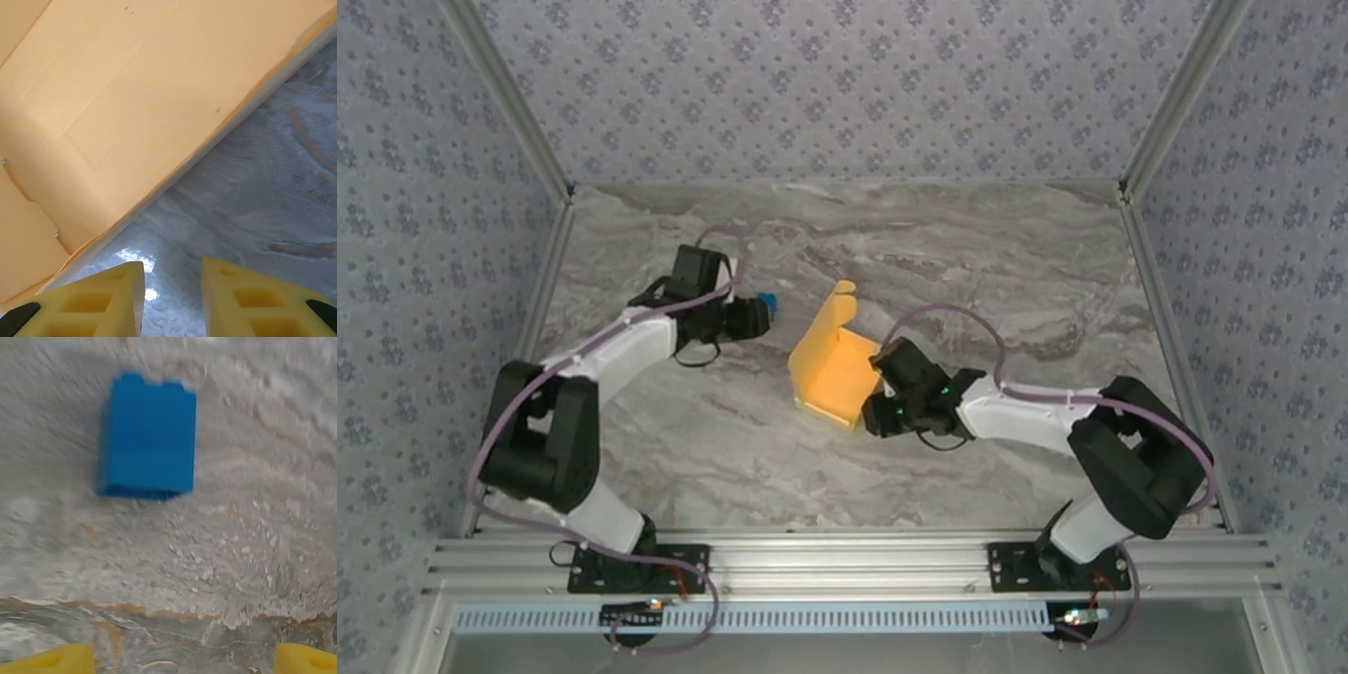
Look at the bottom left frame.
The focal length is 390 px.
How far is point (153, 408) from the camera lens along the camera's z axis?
141 millimetres

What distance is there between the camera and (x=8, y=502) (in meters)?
0.152

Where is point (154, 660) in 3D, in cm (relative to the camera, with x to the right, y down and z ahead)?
(-0.6, 6.7, 16.4)

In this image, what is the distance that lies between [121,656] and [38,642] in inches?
1.33

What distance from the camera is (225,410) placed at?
0.612ft

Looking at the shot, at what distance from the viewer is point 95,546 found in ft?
0.529

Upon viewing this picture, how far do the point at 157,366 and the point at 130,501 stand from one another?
0.064 meters

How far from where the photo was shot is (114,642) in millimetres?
159

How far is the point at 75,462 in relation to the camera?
16.2 centimetres

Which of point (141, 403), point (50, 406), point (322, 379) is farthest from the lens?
point (322, 379)

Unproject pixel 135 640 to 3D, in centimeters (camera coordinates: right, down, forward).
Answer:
(-1.4, 5.7, 16.2)

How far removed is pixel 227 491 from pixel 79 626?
8.9 cm

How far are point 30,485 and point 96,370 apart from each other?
0.057m

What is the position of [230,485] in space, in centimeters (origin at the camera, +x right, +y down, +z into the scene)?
(2.9, -0.9, 18.3)

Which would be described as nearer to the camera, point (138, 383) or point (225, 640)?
point (138, 383)

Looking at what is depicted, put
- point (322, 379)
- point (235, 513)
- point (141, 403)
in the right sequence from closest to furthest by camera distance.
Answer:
1. point (141, 403)
2. point (235, 513)
3. point (322, 379)

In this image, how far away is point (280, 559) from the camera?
0.617ft

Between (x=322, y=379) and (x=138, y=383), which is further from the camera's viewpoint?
(x=322, y=379)

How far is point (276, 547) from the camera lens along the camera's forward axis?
7.39 inches

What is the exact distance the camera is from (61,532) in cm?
15.8

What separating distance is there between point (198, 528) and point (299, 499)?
0.190 feet

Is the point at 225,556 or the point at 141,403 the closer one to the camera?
the point at 141,403

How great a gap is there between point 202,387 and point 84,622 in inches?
4.65
